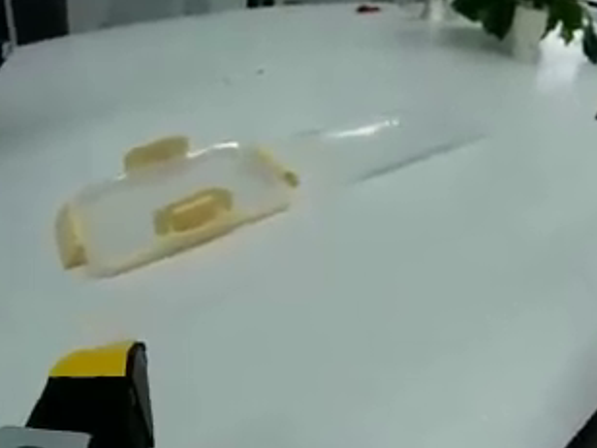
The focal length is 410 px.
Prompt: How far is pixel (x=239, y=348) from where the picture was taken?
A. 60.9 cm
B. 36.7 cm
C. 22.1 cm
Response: C

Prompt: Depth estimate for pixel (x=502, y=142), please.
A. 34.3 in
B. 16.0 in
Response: B

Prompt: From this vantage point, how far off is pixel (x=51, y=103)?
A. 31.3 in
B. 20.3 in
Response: B

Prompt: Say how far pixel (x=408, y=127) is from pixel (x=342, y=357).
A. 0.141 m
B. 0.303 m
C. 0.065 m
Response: B

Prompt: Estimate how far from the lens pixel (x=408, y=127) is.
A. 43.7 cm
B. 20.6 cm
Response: A

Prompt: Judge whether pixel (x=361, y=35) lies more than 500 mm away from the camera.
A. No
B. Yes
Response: B

